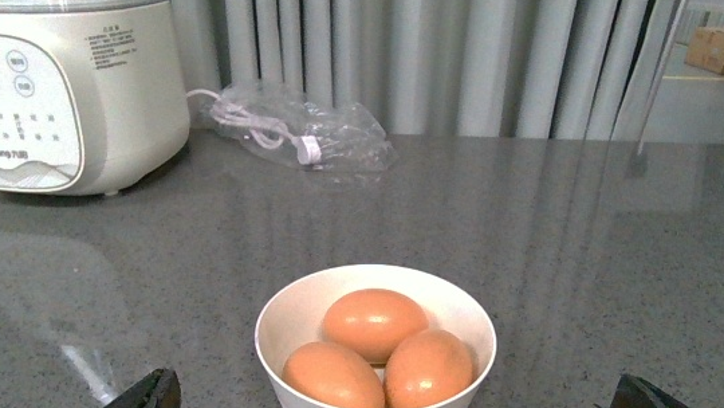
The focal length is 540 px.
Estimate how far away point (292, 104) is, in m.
0.617
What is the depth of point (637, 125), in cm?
70.0
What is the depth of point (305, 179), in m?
0.574
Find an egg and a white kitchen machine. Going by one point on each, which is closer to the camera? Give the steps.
Egg: pixel (431, 367), depth ≈ 24.7 cm
White kitchen machine: pixel (50, 89), depth ≈ 42.6 cm
Depths: 24.7 < 42.6
Closer to the camera: egg
